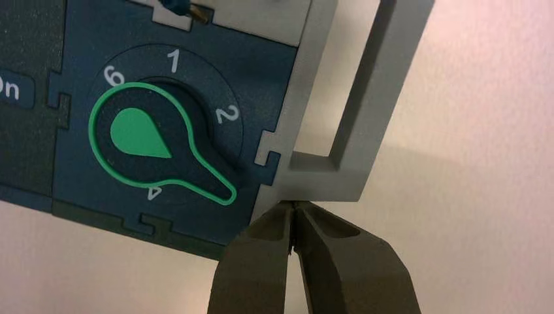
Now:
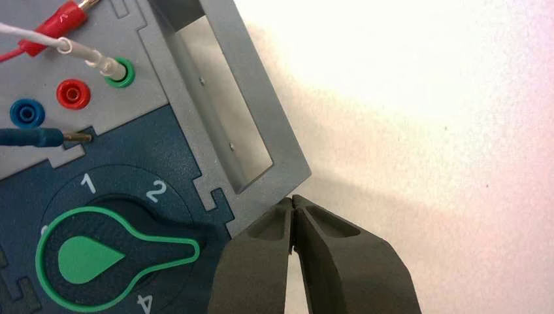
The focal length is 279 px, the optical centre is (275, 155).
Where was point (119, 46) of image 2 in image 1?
out of view
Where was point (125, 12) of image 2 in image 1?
out of view
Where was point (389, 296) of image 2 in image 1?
on the gripper
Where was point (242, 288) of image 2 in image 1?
on the gripper
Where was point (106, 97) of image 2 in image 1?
out of view
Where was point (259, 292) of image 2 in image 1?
on the gripper
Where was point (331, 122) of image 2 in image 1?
out of view
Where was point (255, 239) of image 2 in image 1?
on the gripper
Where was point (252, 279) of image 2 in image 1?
on the gripper
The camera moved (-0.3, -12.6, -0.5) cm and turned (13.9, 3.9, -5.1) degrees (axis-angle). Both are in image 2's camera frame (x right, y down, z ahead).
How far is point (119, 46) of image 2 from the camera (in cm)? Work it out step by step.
In image 1: out of view, so can't triangulate
Estimated depth ≈ 12.9 cm
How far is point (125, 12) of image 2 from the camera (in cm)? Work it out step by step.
In image 1: out of view, so can't triangulate
Estimated depth ≈ 12.8 cm
